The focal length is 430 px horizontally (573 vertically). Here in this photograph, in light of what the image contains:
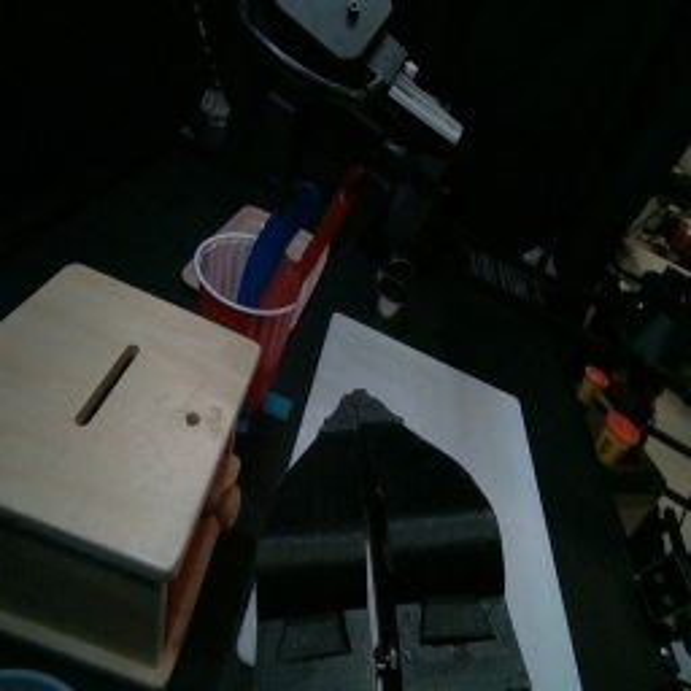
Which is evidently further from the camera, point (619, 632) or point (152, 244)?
point (152, 244)

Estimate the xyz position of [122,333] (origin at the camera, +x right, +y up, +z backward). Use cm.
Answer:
(-14.7, 0.8, -27.8)

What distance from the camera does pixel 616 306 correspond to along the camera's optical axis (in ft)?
2.67

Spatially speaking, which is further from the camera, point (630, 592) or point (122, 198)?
point (122, 198)

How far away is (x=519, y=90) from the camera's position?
0.76 metres

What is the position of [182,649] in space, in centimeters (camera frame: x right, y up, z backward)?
(-10.8, -15.0, -28.0)

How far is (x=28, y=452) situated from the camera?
0.21 meters

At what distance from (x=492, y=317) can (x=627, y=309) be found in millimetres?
293

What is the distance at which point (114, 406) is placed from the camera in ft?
0.80

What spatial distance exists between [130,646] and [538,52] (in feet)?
2.80

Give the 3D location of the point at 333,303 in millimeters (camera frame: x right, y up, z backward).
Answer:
(-16, 47, -586)

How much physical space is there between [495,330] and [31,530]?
630mm

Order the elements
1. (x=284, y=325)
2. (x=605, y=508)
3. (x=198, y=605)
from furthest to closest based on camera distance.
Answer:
(x=605, y=508), (x=284, y=325), (x=198, y=605)

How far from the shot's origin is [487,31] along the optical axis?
73.6 centimetres

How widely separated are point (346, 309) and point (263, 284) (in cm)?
22.2

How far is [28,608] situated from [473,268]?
75.2cm

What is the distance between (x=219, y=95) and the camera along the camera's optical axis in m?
0.86

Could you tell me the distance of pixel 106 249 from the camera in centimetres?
51.0

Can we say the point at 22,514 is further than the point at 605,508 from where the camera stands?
No

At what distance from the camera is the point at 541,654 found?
1.161 feet

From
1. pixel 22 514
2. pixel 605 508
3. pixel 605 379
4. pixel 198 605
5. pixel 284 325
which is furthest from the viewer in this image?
pixel 605 379

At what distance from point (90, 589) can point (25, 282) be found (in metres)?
0.33

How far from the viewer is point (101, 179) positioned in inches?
22.86
